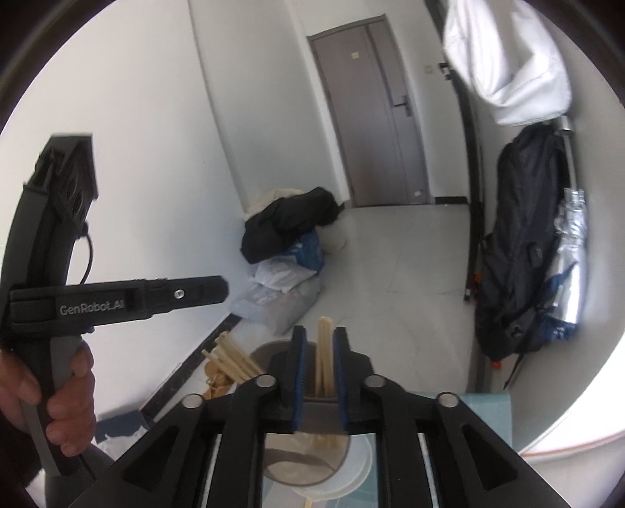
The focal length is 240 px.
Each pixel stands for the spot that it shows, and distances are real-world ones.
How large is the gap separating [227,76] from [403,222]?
170.1cm

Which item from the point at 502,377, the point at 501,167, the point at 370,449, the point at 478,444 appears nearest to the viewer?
the point at 478,444

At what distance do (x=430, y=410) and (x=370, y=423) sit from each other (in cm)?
2.1

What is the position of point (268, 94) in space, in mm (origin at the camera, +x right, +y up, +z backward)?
(-365, 1275, -1365)

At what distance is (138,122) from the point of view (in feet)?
2.154

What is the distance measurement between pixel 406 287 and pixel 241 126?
1.314 meters

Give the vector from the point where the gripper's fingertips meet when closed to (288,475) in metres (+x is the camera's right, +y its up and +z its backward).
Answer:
(-0.027, -0.143, -0.025)

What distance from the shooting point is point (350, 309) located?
1.135 metres

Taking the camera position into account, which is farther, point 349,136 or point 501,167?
point 349,136

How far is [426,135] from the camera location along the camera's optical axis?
1793 mm

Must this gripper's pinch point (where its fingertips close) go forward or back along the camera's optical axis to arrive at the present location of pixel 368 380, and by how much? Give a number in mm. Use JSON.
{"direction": "back", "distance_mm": 51}

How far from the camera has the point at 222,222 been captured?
1156 mm

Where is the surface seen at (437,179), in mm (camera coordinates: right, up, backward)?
(1133, 881, -1980)

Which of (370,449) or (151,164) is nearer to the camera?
(370,449)

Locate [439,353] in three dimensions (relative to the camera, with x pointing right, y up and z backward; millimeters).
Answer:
(449, -304, -779)

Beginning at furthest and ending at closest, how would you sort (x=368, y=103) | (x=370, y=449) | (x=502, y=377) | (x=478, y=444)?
(x=368, y=103), (x=502, y=377), (x=370, y=449), (x=478, y=444)

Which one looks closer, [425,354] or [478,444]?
[478,444]

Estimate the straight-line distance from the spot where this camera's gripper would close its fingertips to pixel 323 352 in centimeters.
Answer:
5.9

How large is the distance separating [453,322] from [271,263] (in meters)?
0.961

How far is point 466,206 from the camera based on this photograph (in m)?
1.898

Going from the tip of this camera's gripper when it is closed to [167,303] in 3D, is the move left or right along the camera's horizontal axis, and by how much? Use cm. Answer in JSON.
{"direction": "left", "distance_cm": 8.5}

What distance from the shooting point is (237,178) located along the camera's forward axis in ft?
4.016

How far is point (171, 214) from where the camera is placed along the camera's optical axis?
35.13 inches

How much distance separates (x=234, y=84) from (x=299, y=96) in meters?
0.802

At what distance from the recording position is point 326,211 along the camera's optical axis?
1331 mm

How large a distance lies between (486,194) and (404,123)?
57.98 inches

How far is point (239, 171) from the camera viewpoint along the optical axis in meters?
1.234
